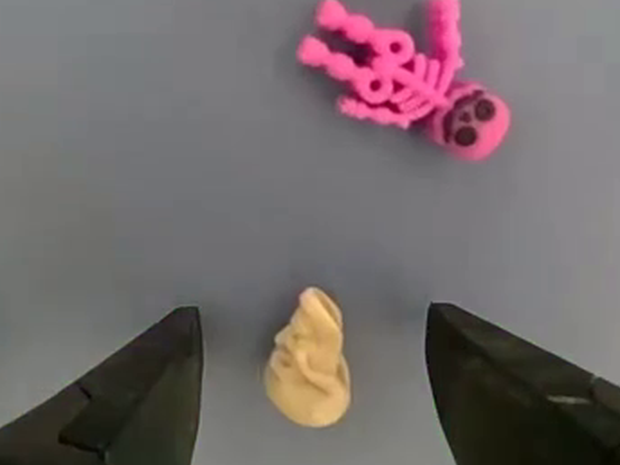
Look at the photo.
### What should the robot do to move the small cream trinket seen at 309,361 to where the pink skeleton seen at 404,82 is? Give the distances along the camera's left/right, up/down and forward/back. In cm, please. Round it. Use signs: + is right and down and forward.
+1, -4, -1

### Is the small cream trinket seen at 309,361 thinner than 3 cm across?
yes

